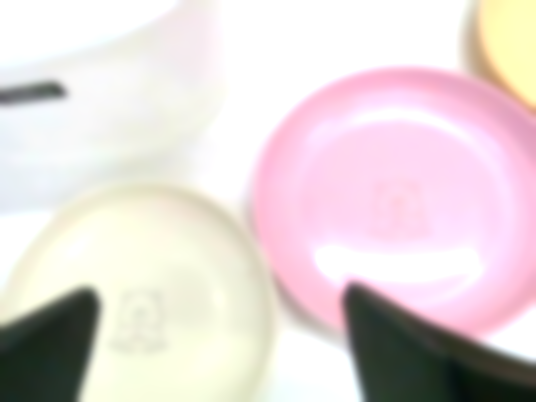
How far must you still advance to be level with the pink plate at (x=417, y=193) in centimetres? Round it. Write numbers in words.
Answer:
fourteen centimetres
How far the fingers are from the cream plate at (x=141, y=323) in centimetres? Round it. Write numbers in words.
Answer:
seventeen centimetres
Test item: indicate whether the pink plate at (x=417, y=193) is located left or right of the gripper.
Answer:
right
